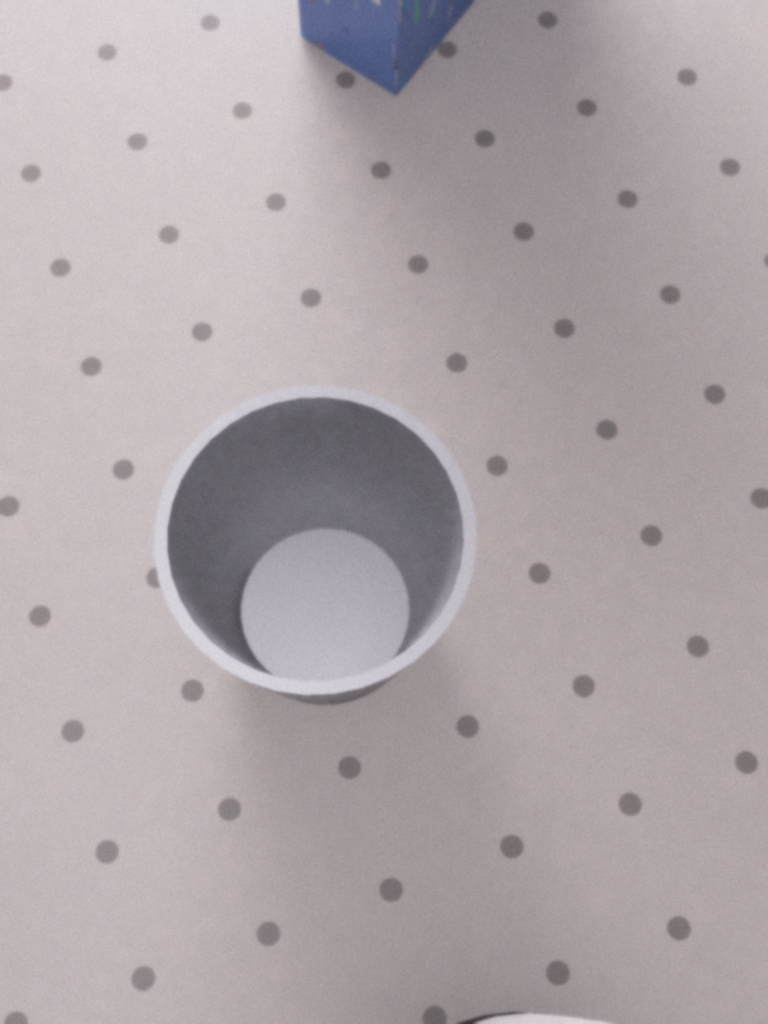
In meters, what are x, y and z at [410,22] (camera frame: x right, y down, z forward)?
(0.008, -0.145, 0.443)

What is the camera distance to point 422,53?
468 millimetres

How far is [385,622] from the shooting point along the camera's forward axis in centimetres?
41.6

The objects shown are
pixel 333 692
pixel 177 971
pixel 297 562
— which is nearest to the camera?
pixel 333 692

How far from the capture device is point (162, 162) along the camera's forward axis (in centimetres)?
46.4

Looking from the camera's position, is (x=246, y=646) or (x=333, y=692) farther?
(x=246, y=646)

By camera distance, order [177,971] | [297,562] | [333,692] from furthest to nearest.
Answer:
[297,562]
[177,971]
[333,692]

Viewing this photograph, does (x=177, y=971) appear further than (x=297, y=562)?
No

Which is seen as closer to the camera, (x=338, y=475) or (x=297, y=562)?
(x=338, y=475)

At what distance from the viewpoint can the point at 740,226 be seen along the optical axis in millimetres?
459

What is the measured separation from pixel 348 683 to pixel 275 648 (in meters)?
0.078

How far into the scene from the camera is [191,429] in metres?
0.437

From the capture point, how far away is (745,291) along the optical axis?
0.452 metres

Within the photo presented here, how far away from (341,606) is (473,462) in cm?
5.8

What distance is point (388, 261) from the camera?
17.89 inches

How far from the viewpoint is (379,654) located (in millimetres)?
413

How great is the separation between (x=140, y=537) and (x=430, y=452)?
0.109 meters

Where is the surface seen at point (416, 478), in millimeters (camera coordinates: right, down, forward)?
(8, -8, 373)

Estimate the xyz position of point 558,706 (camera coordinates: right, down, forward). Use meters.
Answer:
(0.048, 0.054, 0.413)

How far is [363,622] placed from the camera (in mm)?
416

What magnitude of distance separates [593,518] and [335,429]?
0.310ft

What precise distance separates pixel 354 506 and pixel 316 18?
16.1 cm

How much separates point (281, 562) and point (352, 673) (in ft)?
0.123
